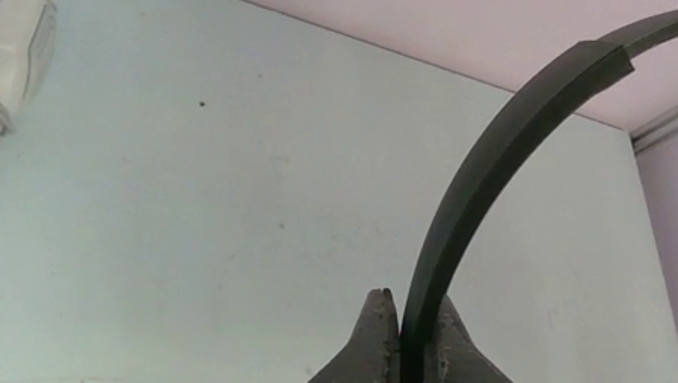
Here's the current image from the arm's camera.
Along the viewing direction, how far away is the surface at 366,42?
77.1 centimetres

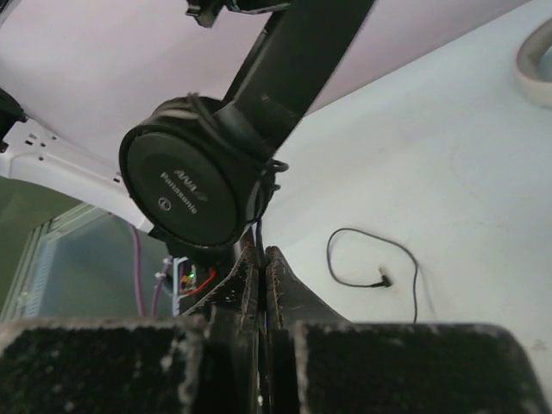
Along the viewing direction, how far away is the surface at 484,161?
49.6 centimetres

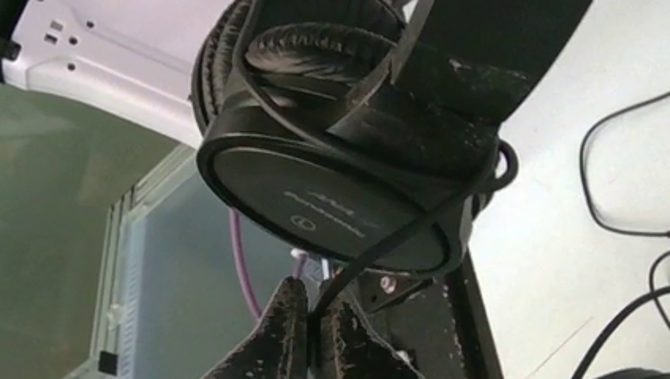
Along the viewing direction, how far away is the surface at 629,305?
42.5 centimetres

